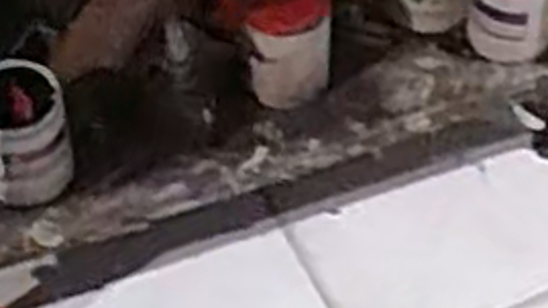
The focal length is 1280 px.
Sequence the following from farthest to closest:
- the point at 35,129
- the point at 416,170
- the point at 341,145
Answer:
the point at 416,170 → the point at 341,145 → the point at 35,129

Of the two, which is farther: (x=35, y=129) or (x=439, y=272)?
(x=439, y=272)

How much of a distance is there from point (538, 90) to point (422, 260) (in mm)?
267

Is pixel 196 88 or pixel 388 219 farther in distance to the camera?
pixel 388 219

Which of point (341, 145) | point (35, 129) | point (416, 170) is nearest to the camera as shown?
point (35, 129)

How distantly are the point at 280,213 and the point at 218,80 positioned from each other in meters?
0.221

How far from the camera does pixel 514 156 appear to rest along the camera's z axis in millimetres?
1703

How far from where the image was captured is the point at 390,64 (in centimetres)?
162.4

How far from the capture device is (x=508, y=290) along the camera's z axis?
156.9cm

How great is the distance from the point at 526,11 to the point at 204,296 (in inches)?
20.43

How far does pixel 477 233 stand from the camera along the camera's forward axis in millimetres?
1629

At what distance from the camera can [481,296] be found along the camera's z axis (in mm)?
1565

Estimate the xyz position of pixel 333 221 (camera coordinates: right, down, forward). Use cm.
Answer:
(7.5, 8.5, 164.1)

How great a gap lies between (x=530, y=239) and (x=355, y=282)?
0.231 m

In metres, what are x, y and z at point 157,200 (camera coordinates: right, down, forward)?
(-0.136, 0.055, 1.494)

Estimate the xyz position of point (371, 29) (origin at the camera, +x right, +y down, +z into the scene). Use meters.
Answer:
(0.125, -0.159, 1.642)

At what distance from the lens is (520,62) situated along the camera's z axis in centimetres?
158.1

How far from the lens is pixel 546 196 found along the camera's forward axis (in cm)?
167.0

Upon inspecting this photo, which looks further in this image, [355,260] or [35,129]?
[355,260]

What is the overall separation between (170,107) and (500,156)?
1.617 ft

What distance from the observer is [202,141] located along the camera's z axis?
4.808 ft

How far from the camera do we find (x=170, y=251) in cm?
159.1

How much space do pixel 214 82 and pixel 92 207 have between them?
0.211 meters
